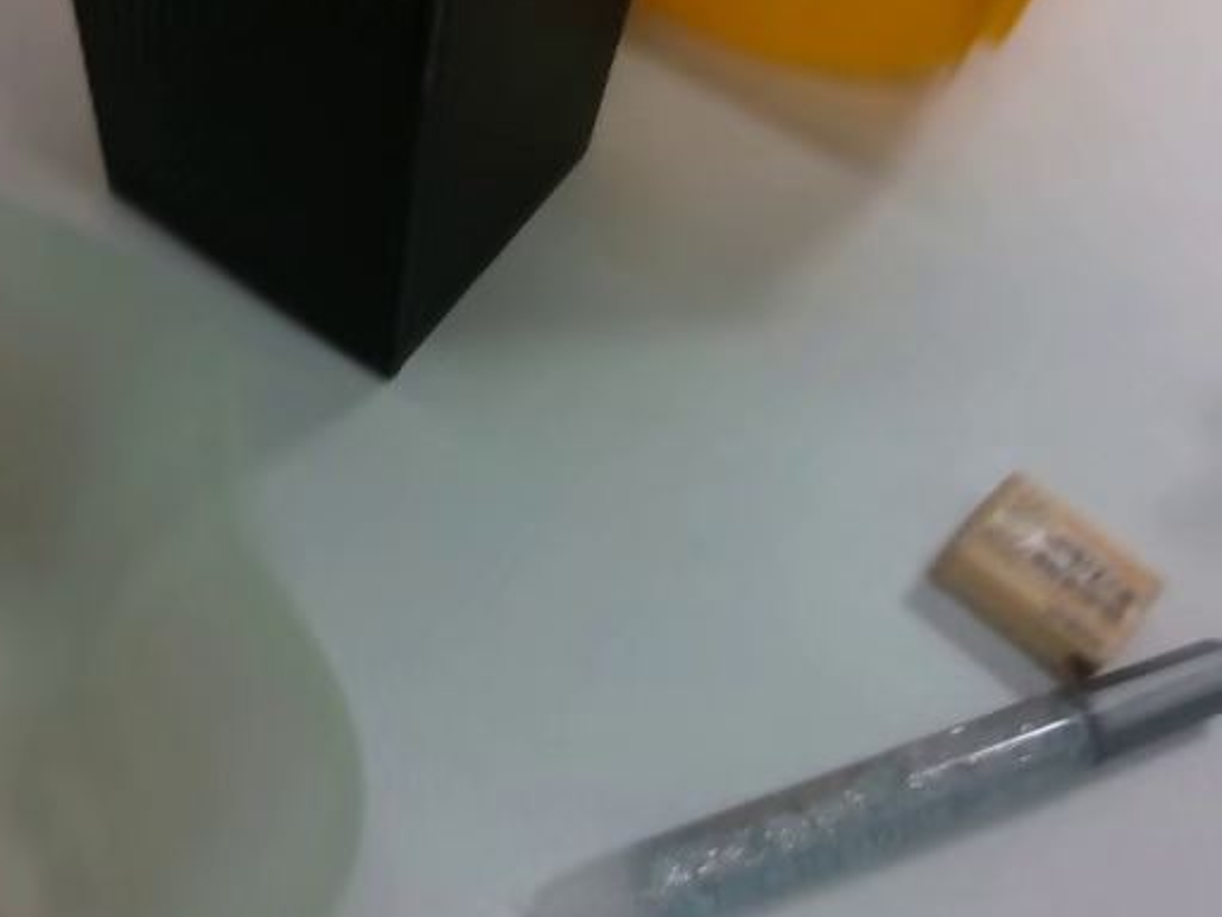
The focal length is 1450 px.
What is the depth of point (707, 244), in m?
0.300
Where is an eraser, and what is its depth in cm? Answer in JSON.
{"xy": [1046, 569], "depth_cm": 25.9}
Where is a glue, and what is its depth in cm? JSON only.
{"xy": [867, 803], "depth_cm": 23.8}
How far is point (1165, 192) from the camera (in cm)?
31.5
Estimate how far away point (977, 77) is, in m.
0.325
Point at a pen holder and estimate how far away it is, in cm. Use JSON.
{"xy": [342, 89], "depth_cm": 21.4}
